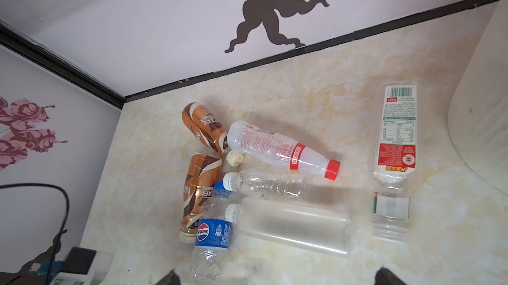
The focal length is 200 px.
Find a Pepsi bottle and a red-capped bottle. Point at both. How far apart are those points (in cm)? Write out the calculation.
Pepsi bottle: at (213, 232), depth ≈ 33.2 cm
Red-capped bottle: at (277, 149), depth ≈ 33.0 cm
Offset in the image plane ≈ 16.8 cm
Depth offset = 33.2 - 33.0 = 0.2 cm
Distance = sqrt(offset in the image plane^2 + depth offset^2) = sqrt(16.8^2 + 0.2^2) = 16.8 cm
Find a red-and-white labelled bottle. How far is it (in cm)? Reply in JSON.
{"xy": [396, 133], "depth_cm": 26.0}
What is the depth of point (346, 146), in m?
0.341
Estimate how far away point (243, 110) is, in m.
0.453
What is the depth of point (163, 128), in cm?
54.2
